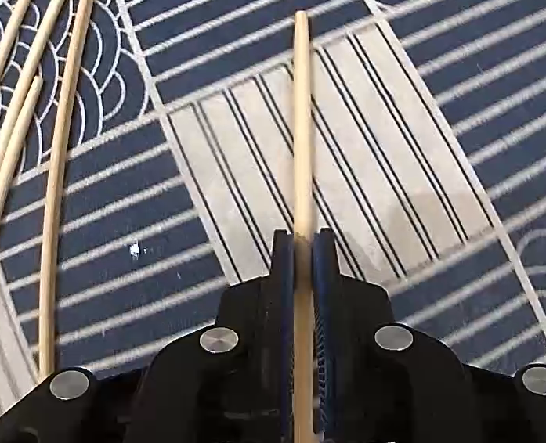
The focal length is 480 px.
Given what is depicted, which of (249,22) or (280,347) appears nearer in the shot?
(280,347)

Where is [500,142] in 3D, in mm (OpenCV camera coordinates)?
(65, -21, 126)

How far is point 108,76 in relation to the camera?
0.462 ft

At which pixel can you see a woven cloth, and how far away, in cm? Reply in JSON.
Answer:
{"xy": [450, 154], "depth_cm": 12.7}

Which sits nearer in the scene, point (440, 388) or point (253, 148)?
point (440, 388)

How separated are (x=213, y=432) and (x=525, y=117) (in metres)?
0.117

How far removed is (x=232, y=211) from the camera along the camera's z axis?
133 mm

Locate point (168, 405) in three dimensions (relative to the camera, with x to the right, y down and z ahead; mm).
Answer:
(-16, 28, 69)

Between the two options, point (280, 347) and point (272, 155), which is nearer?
point (280, 347)

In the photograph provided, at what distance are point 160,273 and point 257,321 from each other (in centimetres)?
5.1

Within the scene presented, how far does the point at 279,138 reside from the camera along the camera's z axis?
0.437ft

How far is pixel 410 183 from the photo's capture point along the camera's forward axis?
128mm

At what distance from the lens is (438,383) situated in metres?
0.071

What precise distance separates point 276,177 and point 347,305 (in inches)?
1.94

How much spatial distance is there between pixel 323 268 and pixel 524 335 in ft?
0.212

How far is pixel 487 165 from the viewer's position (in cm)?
12.6

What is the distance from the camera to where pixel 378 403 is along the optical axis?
7.5 cm

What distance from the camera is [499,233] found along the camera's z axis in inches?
4.88
